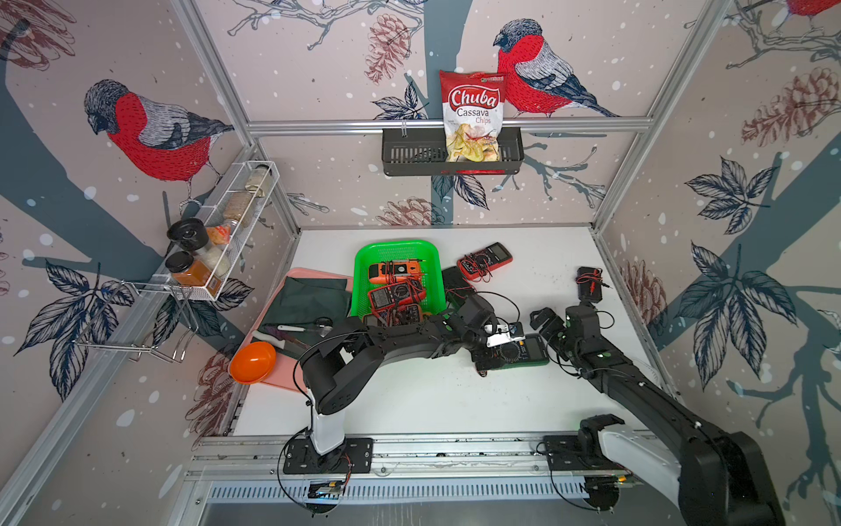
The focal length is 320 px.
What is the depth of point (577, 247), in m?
1.171
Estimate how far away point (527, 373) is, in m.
0.867
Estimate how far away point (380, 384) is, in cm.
85.8
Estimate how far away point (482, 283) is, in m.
1.040
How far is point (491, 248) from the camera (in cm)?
112.3
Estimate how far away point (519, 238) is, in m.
1.209
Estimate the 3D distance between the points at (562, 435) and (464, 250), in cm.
61.5
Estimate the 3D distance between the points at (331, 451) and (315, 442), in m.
0.040
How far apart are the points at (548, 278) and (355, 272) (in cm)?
63.8
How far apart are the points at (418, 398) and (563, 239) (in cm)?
78.0
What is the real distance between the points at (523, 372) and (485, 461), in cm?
24.2
